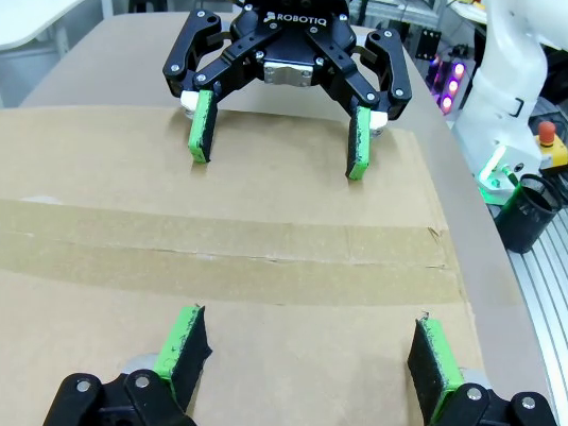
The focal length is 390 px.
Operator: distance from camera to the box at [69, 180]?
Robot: 207 mm.
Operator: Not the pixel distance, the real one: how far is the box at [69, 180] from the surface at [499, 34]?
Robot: 583 mm.
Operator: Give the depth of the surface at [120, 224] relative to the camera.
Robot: 188 mm.
